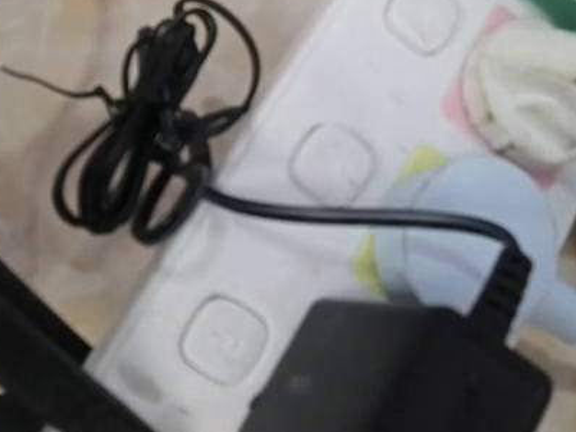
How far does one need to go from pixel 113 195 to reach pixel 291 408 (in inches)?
2.15

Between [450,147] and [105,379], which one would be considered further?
[450,147]

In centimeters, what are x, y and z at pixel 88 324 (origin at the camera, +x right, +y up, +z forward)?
(-6.0, -3.2, 21.4)

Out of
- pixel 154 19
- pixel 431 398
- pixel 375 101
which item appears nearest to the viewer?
pixel 431 398

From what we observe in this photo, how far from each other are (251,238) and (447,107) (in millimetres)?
52

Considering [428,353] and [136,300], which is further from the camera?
[136,300]

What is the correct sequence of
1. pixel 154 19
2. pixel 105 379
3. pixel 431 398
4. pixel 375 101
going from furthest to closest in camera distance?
pixel 154 19, pixel 375 101, pixel 105 379, pixel 431 398

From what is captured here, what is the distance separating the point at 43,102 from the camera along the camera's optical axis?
23.7 cm

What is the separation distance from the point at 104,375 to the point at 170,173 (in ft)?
0.136

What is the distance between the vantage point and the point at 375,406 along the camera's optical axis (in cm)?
10.1

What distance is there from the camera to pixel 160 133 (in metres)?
0.147

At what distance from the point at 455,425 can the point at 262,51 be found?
15.7cm

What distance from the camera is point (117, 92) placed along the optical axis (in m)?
0.234

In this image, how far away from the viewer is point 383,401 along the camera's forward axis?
10.0cm

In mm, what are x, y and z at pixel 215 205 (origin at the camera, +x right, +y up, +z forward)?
(-14, 2, 142)

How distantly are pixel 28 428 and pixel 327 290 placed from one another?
7.0cm

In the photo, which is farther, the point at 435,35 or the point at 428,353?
the point at 435,35

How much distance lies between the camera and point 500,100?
152 millimetres

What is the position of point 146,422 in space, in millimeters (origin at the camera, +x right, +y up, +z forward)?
(-27, -39, 134)

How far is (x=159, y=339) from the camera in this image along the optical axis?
13.7 cm

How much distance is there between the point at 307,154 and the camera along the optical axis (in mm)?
150

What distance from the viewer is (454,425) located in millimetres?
100

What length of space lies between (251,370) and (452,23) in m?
0.088
